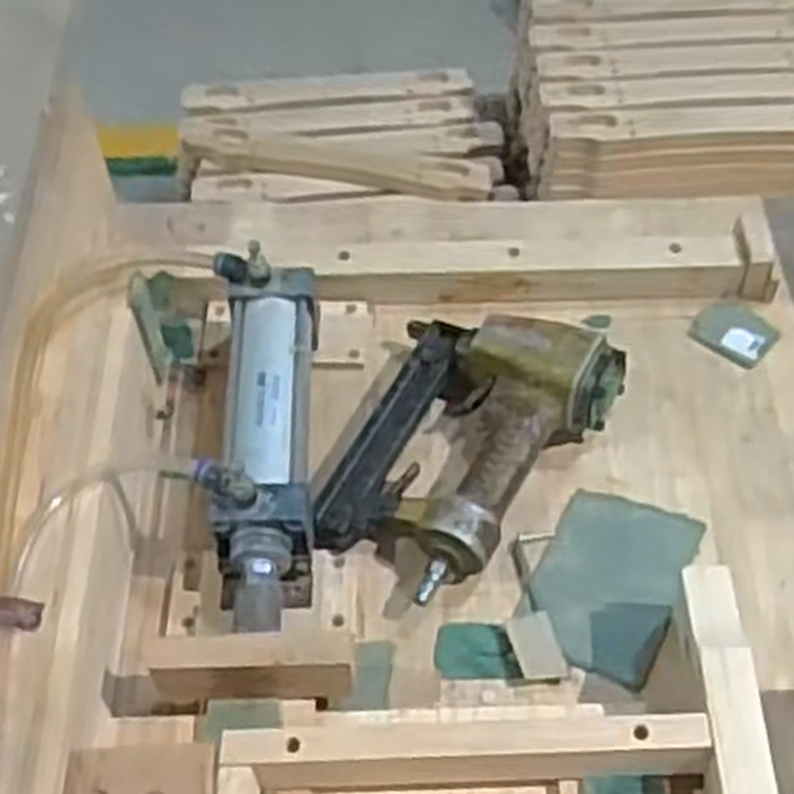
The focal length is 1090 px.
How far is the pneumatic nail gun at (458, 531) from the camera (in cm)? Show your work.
Edge pixels: (592, 329), (420, 606)
Actual size ~ 22.1 cm
Apparent size = sqrt((592 - 420)**2 + (606 - 329)**2) = 326 px
Distance from the camera = focal length * actual size / apparent size = 1090 * 22.1 / 326 = 73.9 cm
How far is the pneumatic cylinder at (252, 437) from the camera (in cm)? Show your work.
Edge pixels: (257, 241), (248, 633)
Actual size ~ 25.8 cm
Apparent size = sqrt((257 - 248)**2 + (633 - 241)**2) = 392 px
Distance from the camera = focal length * actual size / apparent size = 1090 * 25.8 / 392 = 71.7 cm
